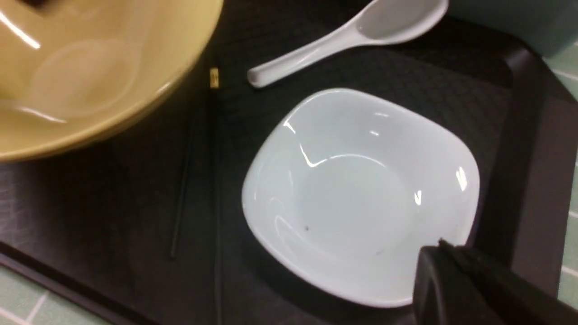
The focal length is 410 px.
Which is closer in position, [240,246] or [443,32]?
[240,246]

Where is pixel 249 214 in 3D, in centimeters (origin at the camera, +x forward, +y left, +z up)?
(23.7, 2.8, -2.6)

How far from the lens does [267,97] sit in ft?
1.01

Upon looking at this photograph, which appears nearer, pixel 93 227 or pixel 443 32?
pixel 93 227

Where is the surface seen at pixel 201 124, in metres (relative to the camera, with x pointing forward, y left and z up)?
(0.298, 0.070, 0.033)

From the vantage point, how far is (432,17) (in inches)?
12.63

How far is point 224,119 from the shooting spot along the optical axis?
0.30 m

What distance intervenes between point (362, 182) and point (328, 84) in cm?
8.7

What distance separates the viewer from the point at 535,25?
30.8 cm

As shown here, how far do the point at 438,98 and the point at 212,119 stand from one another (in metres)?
0.17

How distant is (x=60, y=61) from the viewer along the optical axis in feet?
1.03

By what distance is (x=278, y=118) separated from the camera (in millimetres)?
301

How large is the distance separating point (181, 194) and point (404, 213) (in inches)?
5.77

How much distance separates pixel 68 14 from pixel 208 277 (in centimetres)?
23.2

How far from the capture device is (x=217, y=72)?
317 millimetres

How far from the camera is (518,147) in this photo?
0.915ft

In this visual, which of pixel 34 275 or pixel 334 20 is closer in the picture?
pixel 34 275

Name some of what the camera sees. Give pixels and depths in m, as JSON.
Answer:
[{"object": "white spoon", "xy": [343, 36], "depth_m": 0.320}, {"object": "white plate", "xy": [356, 193], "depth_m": 0.270}, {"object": "tan bowl", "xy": [90, 68], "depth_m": 0.312}]
